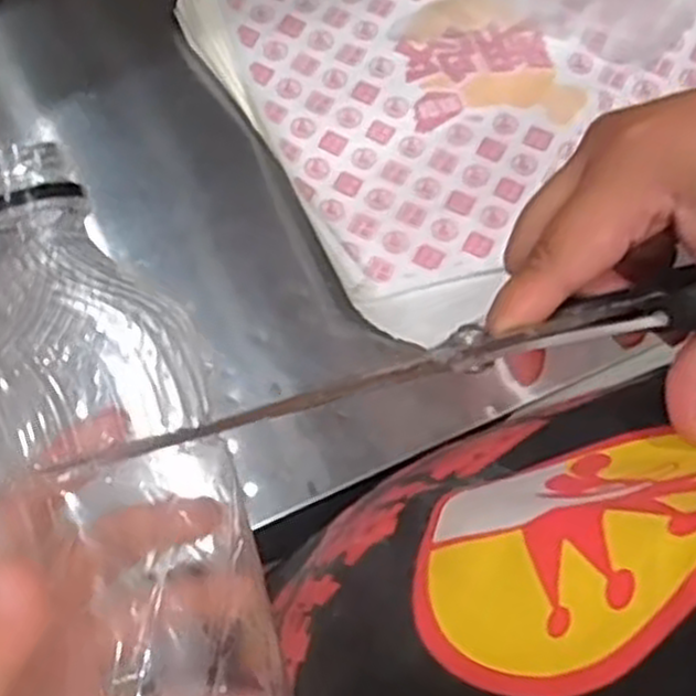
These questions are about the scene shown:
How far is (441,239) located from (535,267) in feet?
1.005

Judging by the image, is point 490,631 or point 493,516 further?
point 493,516

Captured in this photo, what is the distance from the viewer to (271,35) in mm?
620

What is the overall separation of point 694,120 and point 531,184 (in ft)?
1.101

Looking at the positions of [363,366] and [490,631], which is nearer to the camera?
[490,631]

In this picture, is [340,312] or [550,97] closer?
[340,312]

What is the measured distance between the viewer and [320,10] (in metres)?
0.637

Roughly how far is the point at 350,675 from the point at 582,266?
0.134 m

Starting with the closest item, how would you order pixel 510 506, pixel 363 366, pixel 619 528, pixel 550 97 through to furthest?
pixel 619 528 < pixel 510 506 < pixel 363 366 < pixel 550 97

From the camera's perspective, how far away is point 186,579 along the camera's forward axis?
0.252 meters

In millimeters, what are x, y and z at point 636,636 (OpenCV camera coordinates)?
(57, 59, 180)

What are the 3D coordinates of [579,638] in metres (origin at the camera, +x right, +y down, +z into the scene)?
(0.050, 0.065, 0.195)

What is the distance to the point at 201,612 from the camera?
249 millimetres

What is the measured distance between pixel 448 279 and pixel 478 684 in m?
0.380

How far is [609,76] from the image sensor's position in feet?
2.091

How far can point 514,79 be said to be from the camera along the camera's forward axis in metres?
0.634

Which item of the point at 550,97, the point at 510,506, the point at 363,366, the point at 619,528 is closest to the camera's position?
the point at 619,528

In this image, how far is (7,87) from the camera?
1.937 ft

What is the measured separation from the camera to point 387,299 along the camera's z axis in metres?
0.554

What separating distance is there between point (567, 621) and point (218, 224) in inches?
16.76

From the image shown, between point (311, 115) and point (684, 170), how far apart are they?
0.372m

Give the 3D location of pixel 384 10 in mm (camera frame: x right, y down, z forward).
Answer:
(19, -227, 641)

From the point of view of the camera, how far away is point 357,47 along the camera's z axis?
24.57 inches
